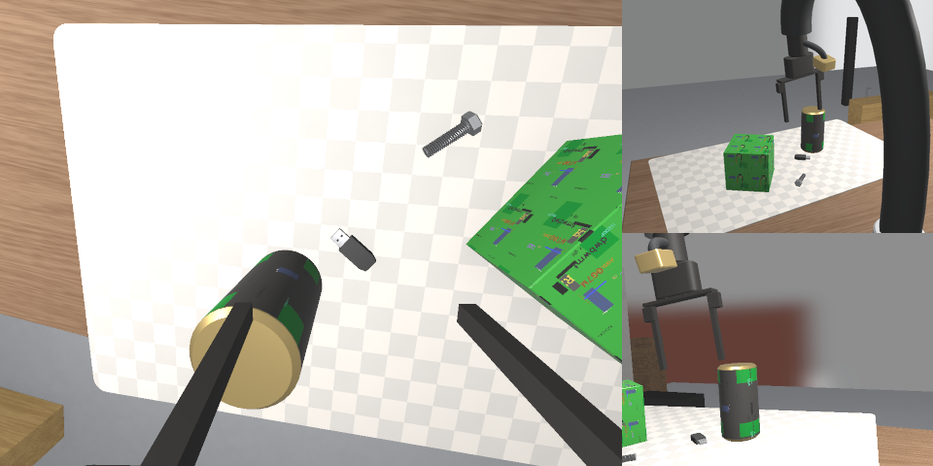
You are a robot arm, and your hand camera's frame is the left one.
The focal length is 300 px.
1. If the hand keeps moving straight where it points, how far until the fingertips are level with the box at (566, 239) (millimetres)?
27 millimetres.
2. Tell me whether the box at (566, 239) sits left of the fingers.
No.
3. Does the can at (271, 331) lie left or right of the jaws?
Left.
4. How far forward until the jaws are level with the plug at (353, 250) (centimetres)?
12 centimetres.
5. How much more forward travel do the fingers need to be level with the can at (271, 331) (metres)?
0.01 metres.
